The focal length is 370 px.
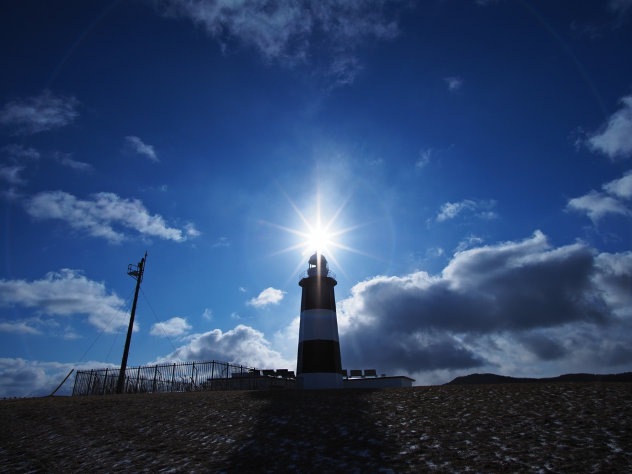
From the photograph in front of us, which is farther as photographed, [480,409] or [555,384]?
[555,384]

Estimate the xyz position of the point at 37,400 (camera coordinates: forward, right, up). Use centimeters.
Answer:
(2234, -1680, -990)

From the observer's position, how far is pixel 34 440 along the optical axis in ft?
45.8

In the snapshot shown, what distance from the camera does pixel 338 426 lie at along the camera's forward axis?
1261 centimetres

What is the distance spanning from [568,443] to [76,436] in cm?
1636

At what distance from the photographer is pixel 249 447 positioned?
37.0 feet

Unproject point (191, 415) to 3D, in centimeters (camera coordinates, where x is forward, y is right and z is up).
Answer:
(1577, -533, -759)

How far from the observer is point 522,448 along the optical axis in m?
9.66

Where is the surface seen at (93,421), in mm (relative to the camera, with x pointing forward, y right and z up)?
(15828, -9521, -7910)

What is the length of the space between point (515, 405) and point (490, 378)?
63.0 m

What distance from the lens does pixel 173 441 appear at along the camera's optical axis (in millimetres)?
12492

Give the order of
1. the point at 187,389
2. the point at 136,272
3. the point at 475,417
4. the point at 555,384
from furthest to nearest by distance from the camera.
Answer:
the point at 136,272 > the point at 187,389 > the point at 555,384 > the point at 475,417

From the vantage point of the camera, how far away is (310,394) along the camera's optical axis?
60.6 feet

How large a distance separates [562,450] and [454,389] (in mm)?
7912

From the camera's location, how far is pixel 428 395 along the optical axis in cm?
1605

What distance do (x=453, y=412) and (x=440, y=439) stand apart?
2.75 m

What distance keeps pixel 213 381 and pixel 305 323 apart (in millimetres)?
8772

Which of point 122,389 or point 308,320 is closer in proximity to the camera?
point 122,389

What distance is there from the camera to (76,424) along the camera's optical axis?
15.6m

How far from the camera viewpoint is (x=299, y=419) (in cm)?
1377

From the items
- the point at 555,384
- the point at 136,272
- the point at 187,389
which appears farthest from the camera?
the point at 136,272

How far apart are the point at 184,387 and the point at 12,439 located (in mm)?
11675
